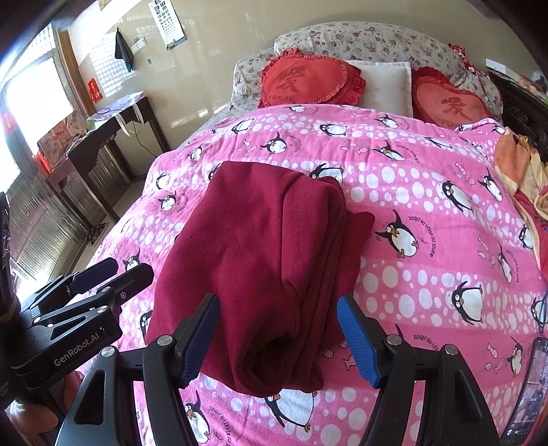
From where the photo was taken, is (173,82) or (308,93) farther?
(173,82)

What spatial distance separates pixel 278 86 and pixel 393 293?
0.777 m

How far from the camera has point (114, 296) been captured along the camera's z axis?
4.12 inches

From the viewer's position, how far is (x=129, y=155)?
172.3 centimetres

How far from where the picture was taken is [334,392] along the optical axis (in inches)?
5.89

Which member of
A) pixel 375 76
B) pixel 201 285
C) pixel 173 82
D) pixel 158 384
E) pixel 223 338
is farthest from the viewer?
pixel 173 82

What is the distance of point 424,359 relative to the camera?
60 millimetres

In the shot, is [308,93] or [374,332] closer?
[374,332]

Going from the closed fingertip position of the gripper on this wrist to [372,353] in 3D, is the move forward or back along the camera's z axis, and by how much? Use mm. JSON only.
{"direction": "back", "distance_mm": 63}

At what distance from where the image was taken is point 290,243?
0.623 ft

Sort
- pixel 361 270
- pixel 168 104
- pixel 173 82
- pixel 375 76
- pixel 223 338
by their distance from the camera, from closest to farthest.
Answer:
1. pixel 223 338
2. pixel 361 270
3. pixel 375 76
4. pixel 173 82
5. pixel 168 104

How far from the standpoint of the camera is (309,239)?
18.3 centimetres

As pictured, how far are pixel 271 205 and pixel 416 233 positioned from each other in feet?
0.572

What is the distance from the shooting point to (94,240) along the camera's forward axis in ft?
4.630

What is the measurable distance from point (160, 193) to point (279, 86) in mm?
592

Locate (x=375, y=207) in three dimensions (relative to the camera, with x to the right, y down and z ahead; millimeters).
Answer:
(126, -46, 243)

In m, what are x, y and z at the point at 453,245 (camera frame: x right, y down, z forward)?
(0.212, 0.002, 0.186)

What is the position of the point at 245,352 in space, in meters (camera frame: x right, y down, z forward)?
(-0.020, 0.072, 0.127)

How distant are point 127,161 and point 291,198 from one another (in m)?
2.460

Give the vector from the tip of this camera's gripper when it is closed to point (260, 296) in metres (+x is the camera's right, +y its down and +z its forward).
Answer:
(-0.012, 0.004, 0.032)

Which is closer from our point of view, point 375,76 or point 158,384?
point 158,384

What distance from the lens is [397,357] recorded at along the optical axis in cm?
6.1

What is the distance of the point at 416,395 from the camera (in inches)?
4.82

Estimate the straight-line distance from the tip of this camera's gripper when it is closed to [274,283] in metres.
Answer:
0.047

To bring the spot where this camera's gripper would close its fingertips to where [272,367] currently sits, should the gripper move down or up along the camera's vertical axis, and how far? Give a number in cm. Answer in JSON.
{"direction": "down", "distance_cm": 5.1}

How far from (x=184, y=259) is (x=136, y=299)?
146mm

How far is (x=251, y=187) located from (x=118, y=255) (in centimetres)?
27.6
